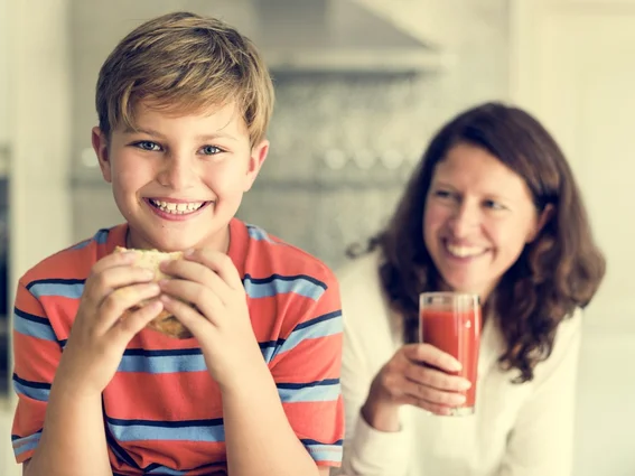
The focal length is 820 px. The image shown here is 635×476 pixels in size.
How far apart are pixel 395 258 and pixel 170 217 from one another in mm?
875

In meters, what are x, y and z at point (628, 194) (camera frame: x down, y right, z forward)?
(-0.18, 1.28, 3.40)

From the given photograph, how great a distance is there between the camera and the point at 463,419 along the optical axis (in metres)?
1.71

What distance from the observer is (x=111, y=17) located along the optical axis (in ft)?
11.5

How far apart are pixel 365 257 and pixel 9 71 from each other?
1.59 m

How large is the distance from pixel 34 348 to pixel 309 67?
229cm

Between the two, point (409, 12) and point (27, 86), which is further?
point (409, 12)

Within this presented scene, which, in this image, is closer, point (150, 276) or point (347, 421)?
point (150, 276)

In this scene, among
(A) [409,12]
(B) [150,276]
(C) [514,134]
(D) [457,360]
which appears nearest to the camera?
(B) [150,276]

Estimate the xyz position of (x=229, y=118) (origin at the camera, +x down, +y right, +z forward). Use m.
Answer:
(-0.15, -0.11, 1.02)

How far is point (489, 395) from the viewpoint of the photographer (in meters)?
1.72

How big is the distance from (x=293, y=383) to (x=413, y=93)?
2528 millimetres

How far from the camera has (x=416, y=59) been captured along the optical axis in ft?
10.2

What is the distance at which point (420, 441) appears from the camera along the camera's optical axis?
171cm

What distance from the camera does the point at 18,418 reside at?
1096 mm

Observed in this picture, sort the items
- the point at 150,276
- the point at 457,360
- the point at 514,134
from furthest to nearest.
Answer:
the point at 514,134 > the point at 457,360 > the point at 150,276

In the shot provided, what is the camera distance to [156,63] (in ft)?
3.28

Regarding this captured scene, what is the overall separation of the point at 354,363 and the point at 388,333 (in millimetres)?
113

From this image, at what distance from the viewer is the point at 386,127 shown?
3464 millimetres

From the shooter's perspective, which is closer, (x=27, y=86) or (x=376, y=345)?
(x=376, y=345)

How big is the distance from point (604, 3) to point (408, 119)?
917mm

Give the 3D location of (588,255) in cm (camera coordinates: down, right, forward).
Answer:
(4, 60, 183)

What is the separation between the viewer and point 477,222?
1667 mm
